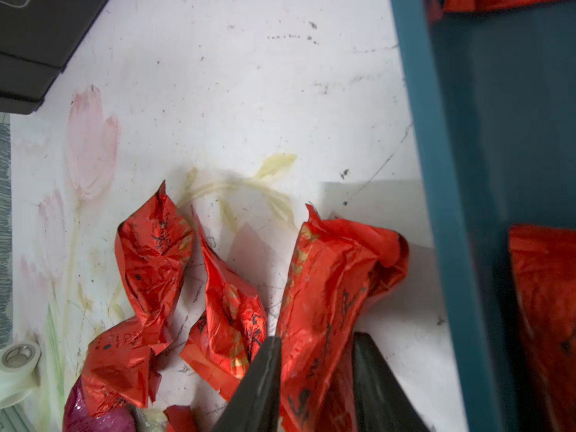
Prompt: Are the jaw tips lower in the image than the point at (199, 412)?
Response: no

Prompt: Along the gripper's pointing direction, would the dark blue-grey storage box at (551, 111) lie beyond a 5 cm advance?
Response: no

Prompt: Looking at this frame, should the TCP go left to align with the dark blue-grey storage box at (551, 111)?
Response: no

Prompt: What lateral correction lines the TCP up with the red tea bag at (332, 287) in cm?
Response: 0.6 cm to the right

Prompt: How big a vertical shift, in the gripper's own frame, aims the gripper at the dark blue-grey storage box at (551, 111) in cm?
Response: 7.3 cm up

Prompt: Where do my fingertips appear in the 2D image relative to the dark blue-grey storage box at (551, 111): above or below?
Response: below

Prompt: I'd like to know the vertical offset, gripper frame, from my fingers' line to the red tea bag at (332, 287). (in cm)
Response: 1.8 cm up

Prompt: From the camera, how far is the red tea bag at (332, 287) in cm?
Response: 9.7 cm

